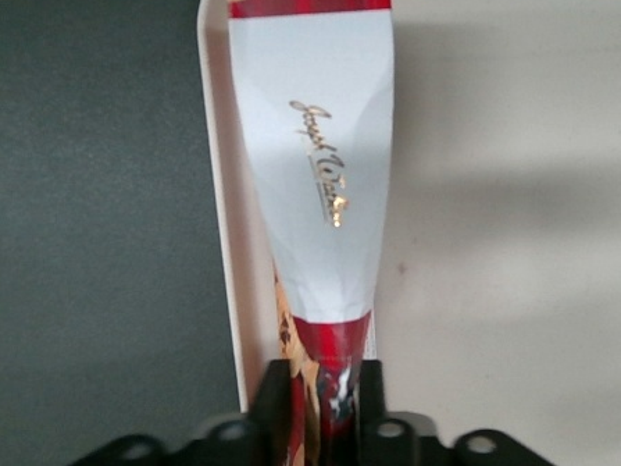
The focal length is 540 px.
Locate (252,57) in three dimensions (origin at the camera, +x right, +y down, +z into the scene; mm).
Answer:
(-13, -40, 124)

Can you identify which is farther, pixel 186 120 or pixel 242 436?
pixel 186 120

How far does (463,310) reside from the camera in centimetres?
22.0

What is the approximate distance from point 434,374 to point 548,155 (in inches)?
4.02

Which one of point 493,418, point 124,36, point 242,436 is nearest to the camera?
point 242,436

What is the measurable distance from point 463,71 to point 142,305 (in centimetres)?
15.6

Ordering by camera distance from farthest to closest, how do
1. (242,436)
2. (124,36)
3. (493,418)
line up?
(493,418) → (124,36) → (242,436)

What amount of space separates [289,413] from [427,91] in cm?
13.1

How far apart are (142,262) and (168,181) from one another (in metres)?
0.03

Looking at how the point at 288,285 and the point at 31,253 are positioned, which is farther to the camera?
the point at 31,253

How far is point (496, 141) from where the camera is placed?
0.691 ft

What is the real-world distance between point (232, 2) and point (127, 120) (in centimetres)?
10.2

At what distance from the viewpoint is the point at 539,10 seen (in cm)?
20.3

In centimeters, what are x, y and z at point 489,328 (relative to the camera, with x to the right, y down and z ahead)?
(7.5, 4.0, 22.1)

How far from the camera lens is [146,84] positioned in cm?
20.8

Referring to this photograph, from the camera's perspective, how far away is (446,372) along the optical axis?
223mm

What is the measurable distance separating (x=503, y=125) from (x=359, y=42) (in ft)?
0.36

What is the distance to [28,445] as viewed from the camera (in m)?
0.23

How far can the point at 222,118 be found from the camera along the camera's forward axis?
20.7 centimetres

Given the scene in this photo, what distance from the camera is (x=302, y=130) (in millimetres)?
124

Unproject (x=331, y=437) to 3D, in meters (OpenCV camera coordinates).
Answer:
(0.005, 0.049, 0.132)

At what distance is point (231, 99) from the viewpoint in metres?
0.21
